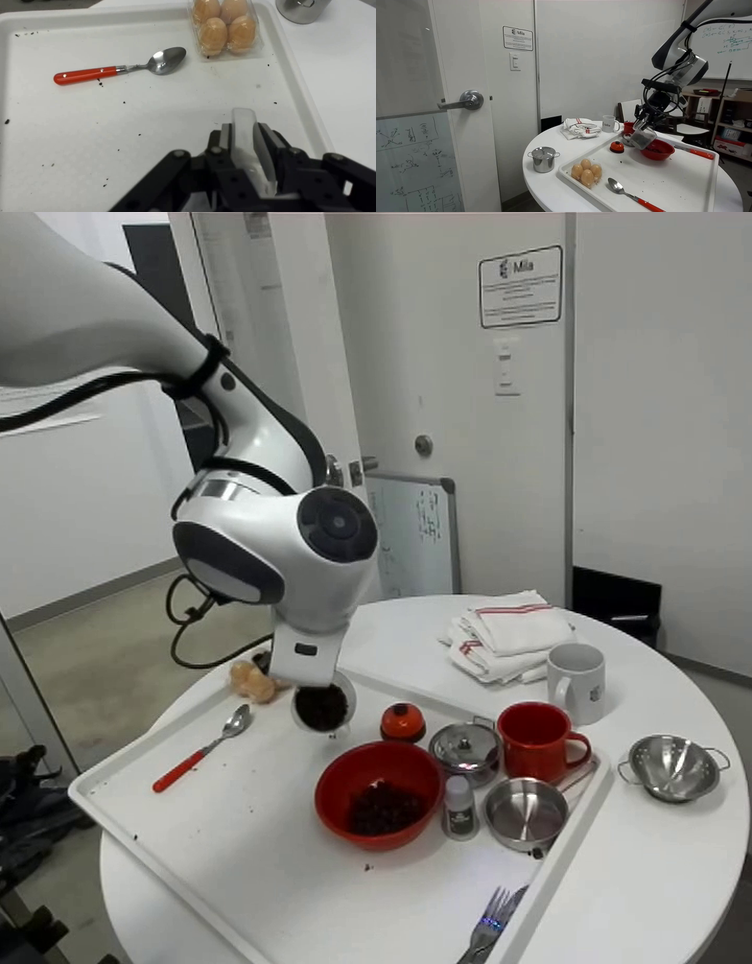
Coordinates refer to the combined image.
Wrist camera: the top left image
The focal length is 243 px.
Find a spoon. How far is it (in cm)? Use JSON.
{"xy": [166, 60], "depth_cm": 36.9}
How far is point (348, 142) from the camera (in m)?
0.376
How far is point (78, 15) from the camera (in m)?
0.369
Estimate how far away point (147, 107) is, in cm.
35.2
